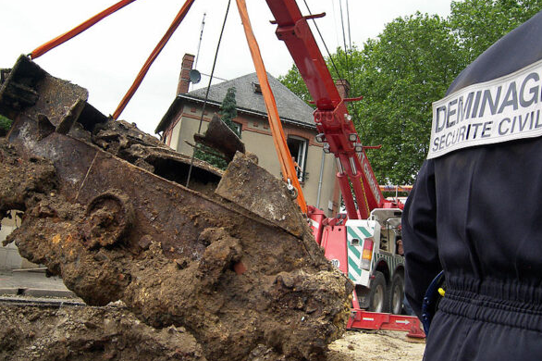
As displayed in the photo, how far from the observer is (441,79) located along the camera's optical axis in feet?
92.9

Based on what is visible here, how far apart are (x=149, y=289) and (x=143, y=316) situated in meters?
0.15

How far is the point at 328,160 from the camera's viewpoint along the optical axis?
80.1 feet

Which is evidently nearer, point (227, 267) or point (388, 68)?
point (227, 267)

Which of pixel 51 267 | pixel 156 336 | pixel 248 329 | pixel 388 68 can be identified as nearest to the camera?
pixel 248 329

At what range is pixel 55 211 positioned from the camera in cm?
328

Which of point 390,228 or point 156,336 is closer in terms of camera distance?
point 156,336

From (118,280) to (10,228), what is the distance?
797 centimetres

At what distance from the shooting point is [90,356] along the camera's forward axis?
365 cm

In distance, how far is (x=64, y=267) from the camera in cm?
306

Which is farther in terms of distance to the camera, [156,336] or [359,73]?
[359,73]

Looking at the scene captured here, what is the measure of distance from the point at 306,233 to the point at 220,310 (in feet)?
2.24

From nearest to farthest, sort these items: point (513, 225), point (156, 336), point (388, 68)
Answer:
point (513, 225) < point (156, 336) < point (388, 68)

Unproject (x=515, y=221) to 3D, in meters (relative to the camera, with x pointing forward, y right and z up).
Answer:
(1.19, 0.60, -0.10)

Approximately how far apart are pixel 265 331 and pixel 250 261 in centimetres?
42

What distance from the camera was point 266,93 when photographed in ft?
10.2

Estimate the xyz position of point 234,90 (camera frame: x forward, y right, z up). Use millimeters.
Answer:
(22128, -1674, 4134)

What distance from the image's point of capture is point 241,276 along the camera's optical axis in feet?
9.14

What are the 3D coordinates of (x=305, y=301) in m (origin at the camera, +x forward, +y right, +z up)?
(2.58, 0.18, -0.64)

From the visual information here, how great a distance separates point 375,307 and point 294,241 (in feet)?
22.4

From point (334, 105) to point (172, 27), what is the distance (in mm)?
4320

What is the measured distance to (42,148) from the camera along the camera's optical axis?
3.54 m

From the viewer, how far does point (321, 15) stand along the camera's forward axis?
19.4ft
